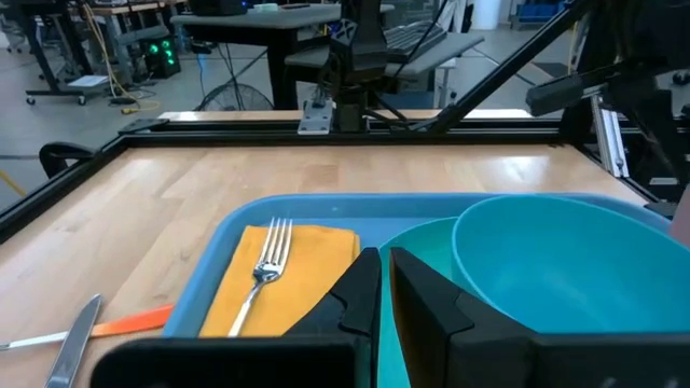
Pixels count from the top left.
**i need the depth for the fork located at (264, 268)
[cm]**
30.9

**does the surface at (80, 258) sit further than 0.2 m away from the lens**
Yes.

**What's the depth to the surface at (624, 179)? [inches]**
18.1

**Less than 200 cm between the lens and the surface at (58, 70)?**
No.

